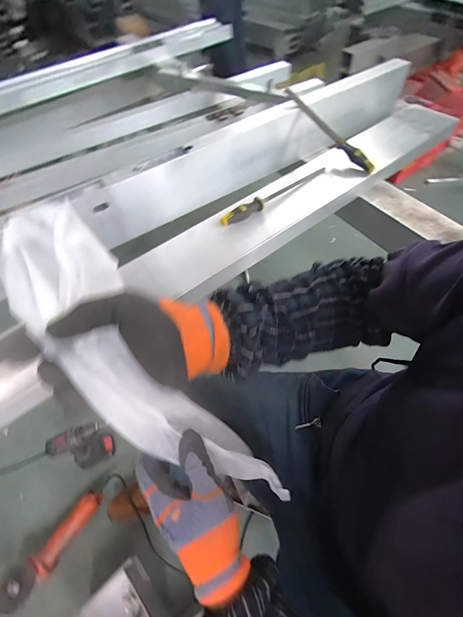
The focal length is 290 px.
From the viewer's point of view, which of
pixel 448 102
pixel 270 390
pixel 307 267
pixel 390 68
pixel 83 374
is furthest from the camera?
pixel 448 102

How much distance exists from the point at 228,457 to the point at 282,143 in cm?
87.8

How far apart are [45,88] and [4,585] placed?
186.1 centimetres

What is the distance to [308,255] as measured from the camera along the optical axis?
4.808 feet

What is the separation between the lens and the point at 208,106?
1112 mm

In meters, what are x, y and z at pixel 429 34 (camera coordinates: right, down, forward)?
(1.240, -1.715, 1.825)

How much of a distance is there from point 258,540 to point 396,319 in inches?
26.74

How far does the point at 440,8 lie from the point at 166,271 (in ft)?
7.630

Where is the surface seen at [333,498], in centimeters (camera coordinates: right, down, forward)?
(13.9, 25.7, 39.5)

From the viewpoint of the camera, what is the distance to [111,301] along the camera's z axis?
22.9 centimetres

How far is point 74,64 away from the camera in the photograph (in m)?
1.378

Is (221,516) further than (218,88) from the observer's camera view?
No

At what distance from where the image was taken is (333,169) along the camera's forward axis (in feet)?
2.476

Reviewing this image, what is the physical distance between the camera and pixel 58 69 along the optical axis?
1359 millimetres

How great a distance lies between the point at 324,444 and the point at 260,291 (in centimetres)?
32.0

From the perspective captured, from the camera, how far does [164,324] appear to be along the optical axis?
23.8 centimetres

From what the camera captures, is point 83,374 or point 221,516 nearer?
point 83,374

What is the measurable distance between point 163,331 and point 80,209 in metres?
0.544

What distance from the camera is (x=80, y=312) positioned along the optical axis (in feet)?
0.746

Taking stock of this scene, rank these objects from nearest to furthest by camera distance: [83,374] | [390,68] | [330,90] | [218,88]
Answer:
[83,374], [390,68], [330,90], [218,88]

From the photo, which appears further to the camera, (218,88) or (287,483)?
(218,88)

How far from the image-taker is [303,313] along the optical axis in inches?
12.44

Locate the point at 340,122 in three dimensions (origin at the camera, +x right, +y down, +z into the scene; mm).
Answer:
(405, -695, 1087)
